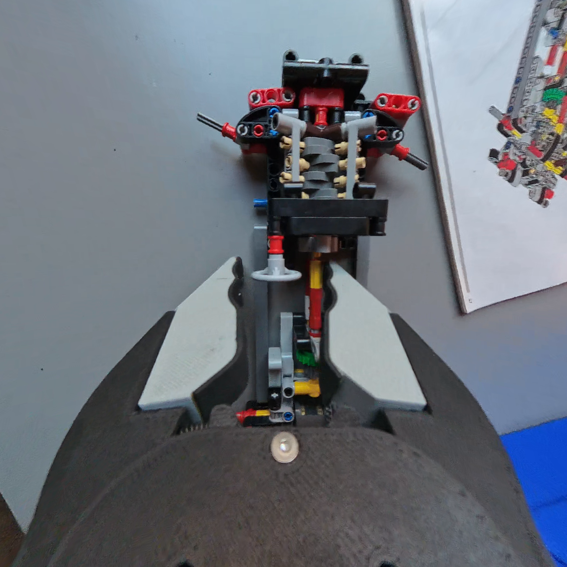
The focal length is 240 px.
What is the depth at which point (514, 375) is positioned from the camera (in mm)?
179

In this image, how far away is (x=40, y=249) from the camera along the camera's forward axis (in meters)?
0.148

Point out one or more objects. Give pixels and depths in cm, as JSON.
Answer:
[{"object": "printed page", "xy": [506, 153], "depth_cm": 15.0}, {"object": "red-yellow shaft", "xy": [315, 288], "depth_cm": 13.6}, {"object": "blue bin", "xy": [540, 490], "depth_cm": 14.2}, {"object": "grey steering wheel", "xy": [276, 274], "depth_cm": 11.3}, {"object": "brick-built car chassis", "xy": [325, 208], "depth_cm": 10.9}]

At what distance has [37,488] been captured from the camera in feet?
0.566

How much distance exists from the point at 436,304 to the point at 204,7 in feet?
0.756

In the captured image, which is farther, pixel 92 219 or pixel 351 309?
pixel 92 219

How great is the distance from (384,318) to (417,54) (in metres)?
0.160

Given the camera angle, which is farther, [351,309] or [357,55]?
[357,55]

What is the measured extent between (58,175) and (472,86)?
254 millimetres

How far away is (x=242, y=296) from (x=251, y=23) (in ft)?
0.521

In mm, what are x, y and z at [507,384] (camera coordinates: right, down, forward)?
(169, 76, 180)

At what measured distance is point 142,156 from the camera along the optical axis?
0.143 meters

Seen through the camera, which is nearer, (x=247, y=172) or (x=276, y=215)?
(x=276, y=215)

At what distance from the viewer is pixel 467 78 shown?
14.2cm

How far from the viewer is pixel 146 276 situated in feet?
0.506

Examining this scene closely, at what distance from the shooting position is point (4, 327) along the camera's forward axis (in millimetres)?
154

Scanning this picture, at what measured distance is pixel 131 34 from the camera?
133 millimetres

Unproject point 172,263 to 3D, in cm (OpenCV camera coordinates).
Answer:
(-7.2, -1.3, 15.4)
